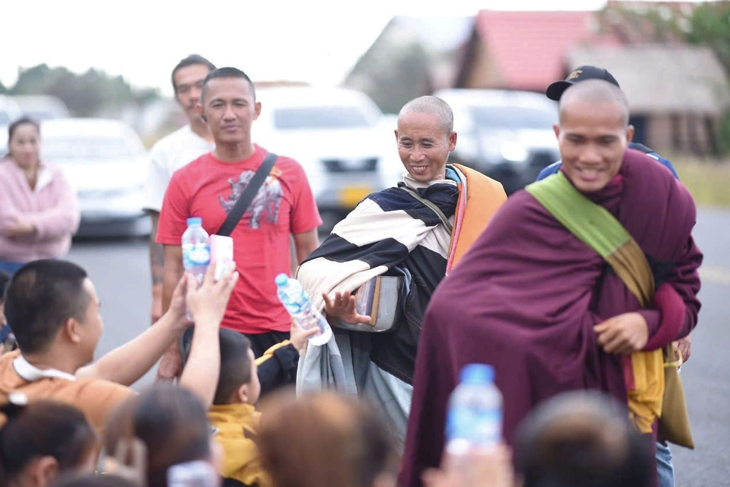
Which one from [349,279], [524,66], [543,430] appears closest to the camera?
[543,430]

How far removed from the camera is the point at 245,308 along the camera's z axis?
10159 millimetres

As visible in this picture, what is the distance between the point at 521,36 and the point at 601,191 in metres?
69.9

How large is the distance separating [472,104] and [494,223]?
31411 millimetres

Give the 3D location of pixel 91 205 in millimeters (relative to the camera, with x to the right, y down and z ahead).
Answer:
(-4153, -574, 30963)

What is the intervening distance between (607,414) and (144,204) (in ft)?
24.3

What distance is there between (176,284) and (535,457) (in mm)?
5703

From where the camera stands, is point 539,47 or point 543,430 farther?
point 539,47

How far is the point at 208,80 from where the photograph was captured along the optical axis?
10.5m

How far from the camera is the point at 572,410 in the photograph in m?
4.75

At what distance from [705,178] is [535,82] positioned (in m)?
25.3

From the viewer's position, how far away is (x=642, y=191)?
665 centimetres

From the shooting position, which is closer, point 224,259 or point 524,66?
point 224,259

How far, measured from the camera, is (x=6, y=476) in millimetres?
5831

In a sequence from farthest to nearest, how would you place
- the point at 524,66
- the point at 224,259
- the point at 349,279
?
the point at 524,66 > the point at 349,279 > the point at 224,259

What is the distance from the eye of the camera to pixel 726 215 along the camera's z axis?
3641 cm

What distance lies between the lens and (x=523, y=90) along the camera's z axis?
7238cm

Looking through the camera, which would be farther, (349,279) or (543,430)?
(349,279)

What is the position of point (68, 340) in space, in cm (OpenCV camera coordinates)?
(-100, 33, 691)

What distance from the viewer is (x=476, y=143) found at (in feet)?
119

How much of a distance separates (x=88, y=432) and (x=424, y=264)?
3.05 m

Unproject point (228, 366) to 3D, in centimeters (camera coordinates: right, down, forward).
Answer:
(-49, 44, 736)

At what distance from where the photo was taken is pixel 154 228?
38.8 feet
